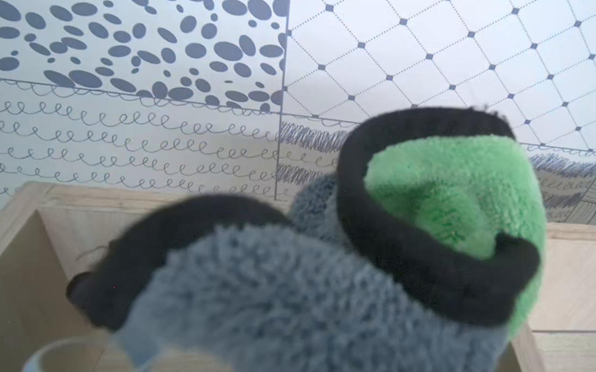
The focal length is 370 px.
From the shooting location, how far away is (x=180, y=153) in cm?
44.3

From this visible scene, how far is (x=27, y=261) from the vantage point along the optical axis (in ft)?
0.57

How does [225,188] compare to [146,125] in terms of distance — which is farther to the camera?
[225,188]

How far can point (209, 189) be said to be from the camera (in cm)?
47.9

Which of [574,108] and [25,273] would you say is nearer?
[25,273]

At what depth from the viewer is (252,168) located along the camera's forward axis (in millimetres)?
450

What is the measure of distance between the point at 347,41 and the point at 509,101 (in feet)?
0.62

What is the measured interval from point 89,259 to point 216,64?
0.22 m

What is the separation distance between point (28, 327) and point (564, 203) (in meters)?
0.55

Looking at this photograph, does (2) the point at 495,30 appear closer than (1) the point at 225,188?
Yes

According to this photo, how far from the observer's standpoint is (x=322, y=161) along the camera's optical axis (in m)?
0.44

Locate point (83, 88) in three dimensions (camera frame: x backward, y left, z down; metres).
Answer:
(-0.396, 0.196, -0.091)

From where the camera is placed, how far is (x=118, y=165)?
460mm

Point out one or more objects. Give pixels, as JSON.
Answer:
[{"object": "cloth", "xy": [318, 323]}]

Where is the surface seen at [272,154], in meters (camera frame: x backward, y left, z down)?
(-0.435, 0.025, -0.035)

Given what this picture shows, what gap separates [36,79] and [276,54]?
0.22 metres

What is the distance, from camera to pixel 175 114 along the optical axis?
408 millimetres

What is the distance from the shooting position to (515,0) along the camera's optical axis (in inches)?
11.28
